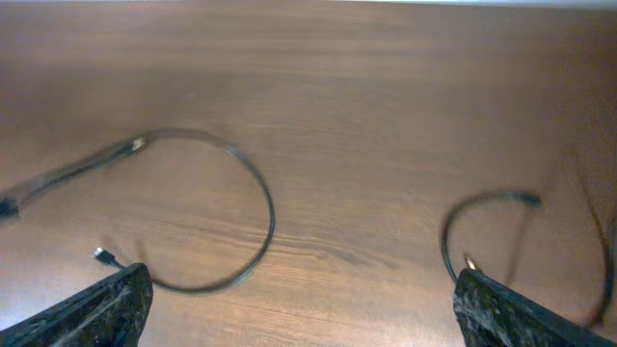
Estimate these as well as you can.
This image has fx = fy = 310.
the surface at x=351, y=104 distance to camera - 19 inches
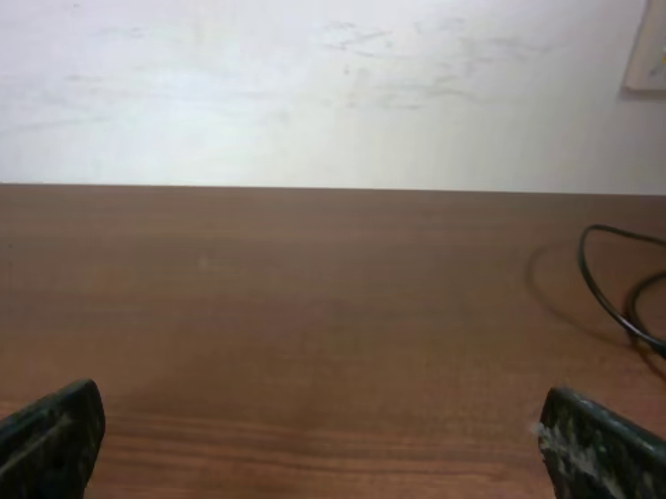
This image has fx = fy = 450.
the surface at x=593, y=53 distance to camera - 21 inches
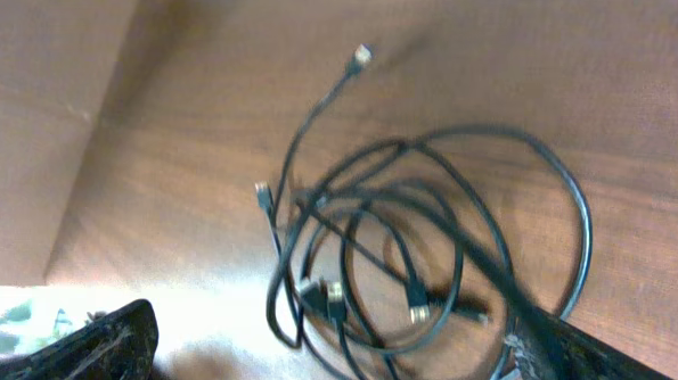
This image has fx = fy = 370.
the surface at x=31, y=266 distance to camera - 33 inches
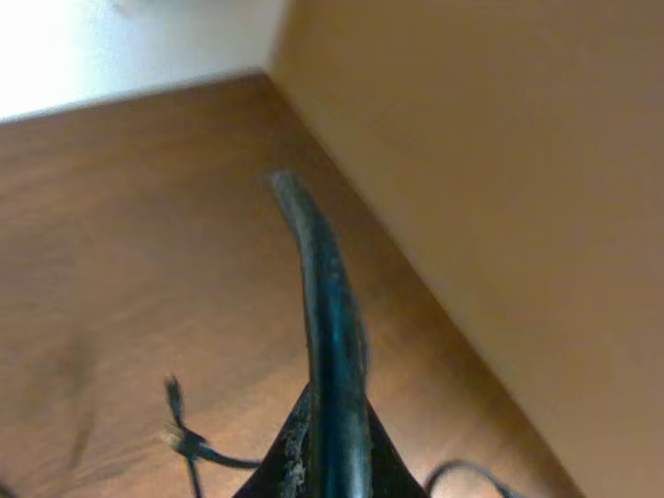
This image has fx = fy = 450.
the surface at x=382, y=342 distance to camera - 23 inches
